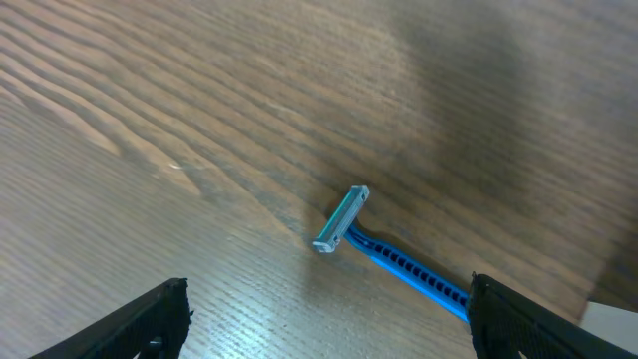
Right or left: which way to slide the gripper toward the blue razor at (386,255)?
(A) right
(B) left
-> (A)
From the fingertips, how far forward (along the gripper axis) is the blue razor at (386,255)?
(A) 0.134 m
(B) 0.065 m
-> (B)
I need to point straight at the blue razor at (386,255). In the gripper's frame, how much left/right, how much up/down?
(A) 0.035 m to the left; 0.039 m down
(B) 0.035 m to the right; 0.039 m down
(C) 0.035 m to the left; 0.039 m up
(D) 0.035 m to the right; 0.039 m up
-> (B)
